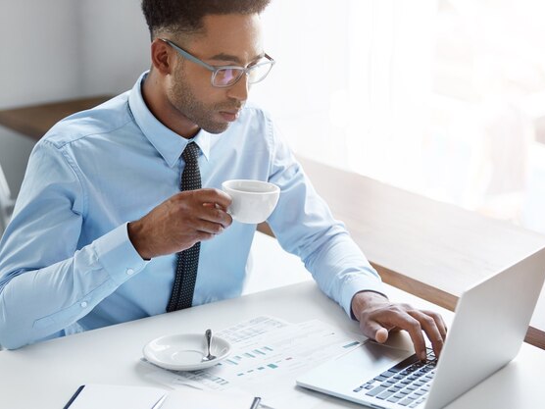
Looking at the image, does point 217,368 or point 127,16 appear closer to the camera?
point 217,368

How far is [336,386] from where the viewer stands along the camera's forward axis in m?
1.30

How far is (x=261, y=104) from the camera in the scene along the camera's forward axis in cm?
332

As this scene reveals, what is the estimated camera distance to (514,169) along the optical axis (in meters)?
3.76

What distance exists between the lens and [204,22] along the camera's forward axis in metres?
1.56

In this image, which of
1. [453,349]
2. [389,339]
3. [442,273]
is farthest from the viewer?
[442,273]

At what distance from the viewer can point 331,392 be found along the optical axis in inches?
50.7

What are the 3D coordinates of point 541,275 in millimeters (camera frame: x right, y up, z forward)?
(448, -118, 1389)

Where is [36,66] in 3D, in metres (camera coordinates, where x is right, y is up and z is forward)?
(-1.02, 0.60, 3.57)

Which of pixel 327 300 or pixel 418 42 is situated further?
pixel 418 42

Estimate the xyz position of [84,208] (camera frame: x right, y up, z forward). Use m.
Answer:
(-0.36, -0.01, 1.58)

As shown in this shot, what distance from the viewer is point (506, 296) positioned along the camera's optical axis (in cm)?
126

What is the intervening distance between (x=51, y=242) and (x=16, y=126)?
6.38 ft

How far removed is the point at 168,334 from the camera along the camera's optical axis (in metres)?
1.47

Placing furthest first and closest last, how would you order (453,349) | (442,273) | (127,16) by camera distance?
(127,16) > (442,273) > (453,349)

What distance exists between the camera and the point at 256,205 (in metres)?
1.34

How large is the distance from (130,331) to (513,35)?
8.71ft

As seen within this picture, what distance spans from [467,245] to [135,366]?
1090mm

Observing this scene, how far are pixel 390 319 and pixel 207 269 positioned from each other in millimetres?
445

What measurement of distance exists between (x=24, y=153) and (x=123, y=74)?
1.83 ft

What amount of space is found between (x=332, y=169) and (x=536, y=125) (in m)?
1.28

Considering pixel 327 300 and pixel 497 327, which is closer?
pixel 497 327

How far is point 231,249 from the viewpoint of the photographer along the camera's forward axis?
5.93 ft
